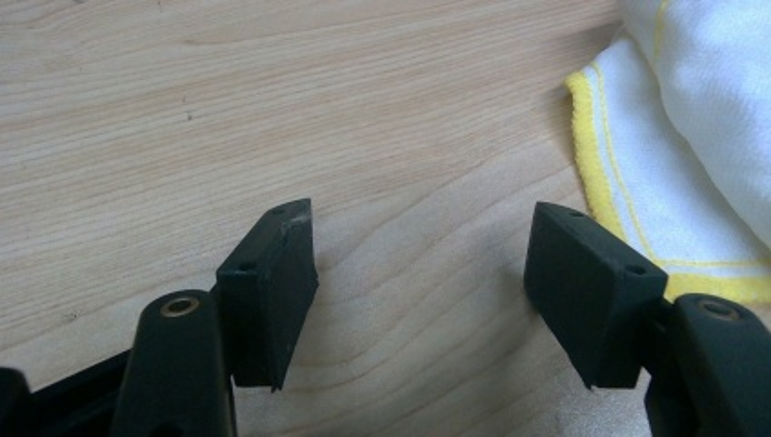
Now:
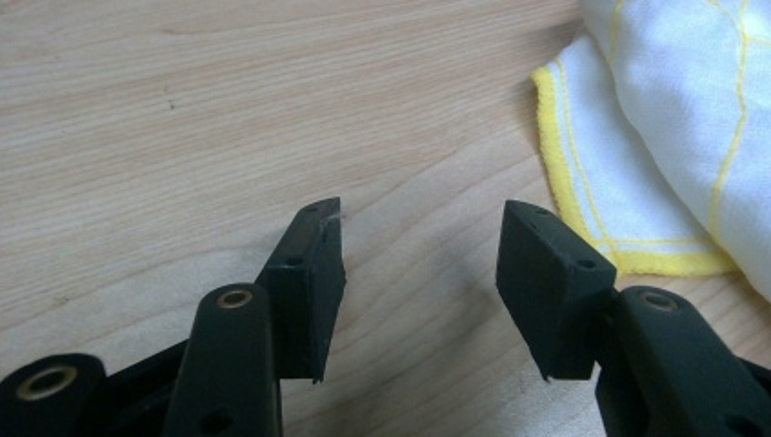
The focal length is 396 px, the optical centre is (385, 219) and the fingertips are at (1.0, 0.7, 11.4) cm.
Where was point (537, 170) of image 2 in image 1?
[572, 183]
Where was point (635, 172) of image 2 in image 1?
[684, 185]
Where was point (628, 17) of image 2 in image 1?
[675, 15]
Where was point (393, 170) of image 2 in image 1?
[416, 182]
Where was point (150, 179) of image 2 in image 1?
[164, 191]
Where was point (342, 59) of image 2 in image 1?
[364, 67]
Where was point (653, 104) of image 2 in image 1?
[706, 110]
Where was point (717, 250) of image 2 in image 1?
out of view
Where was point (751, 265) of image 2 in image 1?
out of view
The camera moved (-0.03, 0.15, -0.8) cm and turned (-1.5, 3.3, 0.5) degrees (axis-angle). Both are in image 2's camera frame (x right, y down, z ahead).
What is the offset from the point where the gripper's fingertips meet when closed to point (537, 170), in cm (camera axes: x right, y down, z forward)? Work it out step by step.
Match in image 1: (572, 183)
Lens distortion: small
Without the rotation = (572, 183) rotated by (1.5, -3.3, -0.5) degrees = (545, 172)
Parallax in x = 545 − 537 = 8 px, too small to triangulate
Depth by eye ≈ 13.3 cm
Right of the camera = (x − centre x) × depth / focal length = (537 − 385) × 13.3 / 396 = 5.1 cm
Down from the camera = (y − centre y) × depth / focal length = (170 − 219) × 13.3 / 396 = -1.6 cm
Offset = (right, down, depth) − fingertips = (5.1, -1.6, 13.3) − (1.0, 0.7, 11.4) = (4.1, -2.3, 1.9) cm
Between the fingers? no
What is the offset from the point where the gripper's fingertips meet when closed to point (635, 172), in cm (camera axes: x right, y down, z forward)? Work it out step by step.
Match in image 1: (684, 185)
Lens distortion: small
Without the rotation = (684, 185) rotated by (1.5, -3.3, -0.5) degrees = (650, 174)
Parallax in x = 650 − 635 = 15 px
Pixels from centre = 650 − 385 = 265 px
Depth = (focal length × move right − pixels from centre × move ahead) / parallax = (396 × (-0.03) − 265 × (-0.8)) / 15 = (-11.88 − (-212)) / 15 = 200.12 / 15 = 13.3 cm
Right of the camera = (x − centre x) × depth / focal length = (635 − 385) × 13.3 / 396 = 8.4 cm
Down from the camera = (y − centre y) × depth / focal length = (172 − 219) × 13.3 / 396 = -1.6 cm
Offset = (right, down, depth) − fingertips = (8.4, -1.6, 13.3) − (1.0, 0.7, 11.4) = (7.4, -2.3, 1.9) cm
Between the fingers? no
